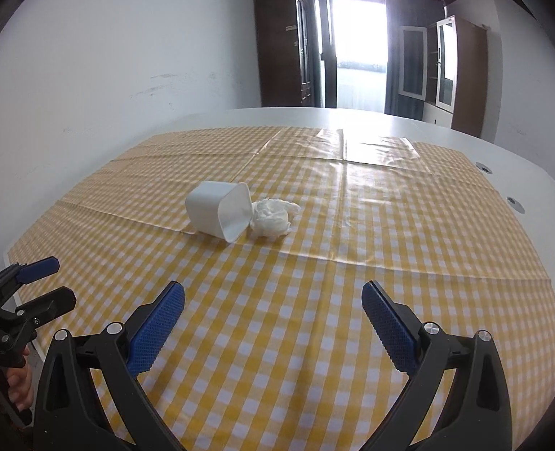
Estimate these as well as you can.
I'm trying to tell which is farther from the camera, the surface at (x=319, y=224) or the spot near (x=221, y=212). -> the surface at (x=319, y=224)
What distance is the surface at (x=314, y=101) from the camera at? Round it. -> about 108 inches
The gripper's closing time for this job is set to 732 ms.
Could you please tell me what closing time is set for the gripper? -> 732 ms
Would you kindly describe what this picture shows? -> A robot gripper reaches over a table with a yellow and white checked surface, where a white rounded object sits beside a crumpled white item, with dark cabinets and a bright window or doorway behind.
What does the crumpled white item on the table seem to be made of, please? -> Thin paper or tissue
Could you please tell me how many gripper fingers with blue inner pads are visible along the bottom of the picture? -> Two
Out of the surface at (x=169, y=319) and the surface at (x=297, y=89), which is closer in? -> the surface at (x=169, y=319)
